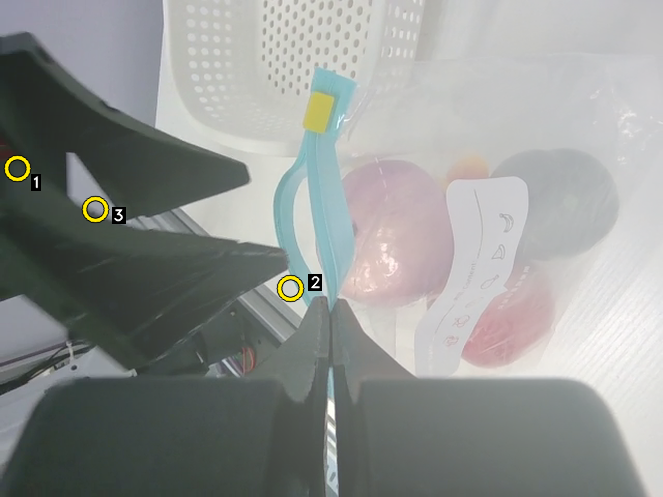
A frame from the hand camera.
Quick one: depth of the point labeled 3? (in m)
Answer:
About 0.642 meters.
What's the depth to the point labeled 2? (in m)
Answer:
About 0.449 meters.
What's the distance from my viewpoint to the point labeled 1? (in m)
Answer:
About 0.119 meters.
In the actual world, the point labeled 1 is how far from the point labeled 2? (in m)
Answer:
About 0.340 meters.
